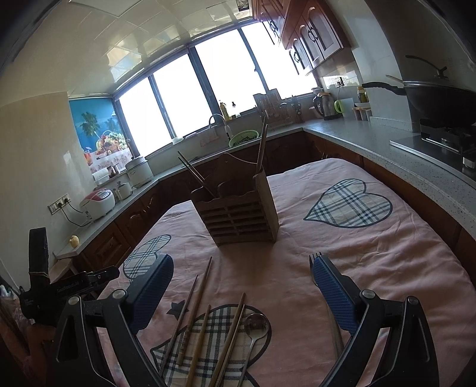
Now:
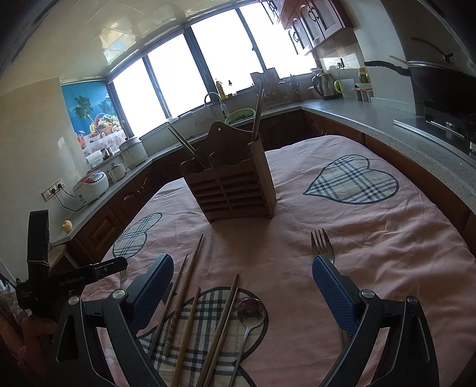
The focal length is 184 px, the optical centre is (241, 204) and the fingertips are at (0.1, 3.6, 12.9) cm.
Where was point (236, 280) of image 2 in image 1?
[243, 298]
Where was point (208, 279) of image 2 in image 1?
[217, 298]
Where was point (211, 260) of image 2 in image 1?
[220, 281]
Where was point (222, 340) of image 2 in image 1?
[230, 350]
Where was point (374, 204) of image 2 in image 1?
[367, 227]
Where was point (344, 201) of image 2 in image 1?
[340, 225]
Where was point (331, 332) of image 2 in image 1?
[326, 342]
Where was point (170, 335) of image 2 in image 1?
[183, 347]
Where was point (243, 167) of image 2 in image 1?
[249, 197]
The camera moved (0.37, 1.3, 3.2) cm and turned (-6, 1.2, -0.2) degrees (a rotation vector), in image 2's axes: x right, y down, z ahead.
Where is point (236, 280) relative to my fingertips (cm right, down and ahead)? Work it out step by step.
Same point in image 1: (243, 298)
Lens distortion: small
Corrected for the turn = (243, 298) rotated by (6, -1.2, 0.2) degrees = (239, 275)
Disparity in y = 275 - 280 = -5 px, too small to triangulate
Depth ~ 22.1 cm
Right of the camera ~ -0.6 cm
Down from the camera ~ 9.8 cm
Offset = (right, down, depth) - fingertips = (-0.6, 9.8, 22.1) - (0.1, 3.6, 12.9) = (-0.7, 6.2, 9.2) cm
Between the fingers? no
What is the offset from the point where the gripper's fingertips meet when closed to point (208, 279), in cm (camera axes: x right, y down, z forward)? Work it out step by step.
Same point in image 1: (217, 298)
Lens distortion: too large to triangulate
Depth ~ 23.7 cm
Right of the camera ~ -4.6 cm
Down from the camera ~ 10.5 cm
Offset = (right, down, depth) - fingertips = (-4.6, 10.5, 23.7) - (0.1, 3.6, 12.9) = (-4.7, 6.9, 10.8) cm
Between the fingers? no
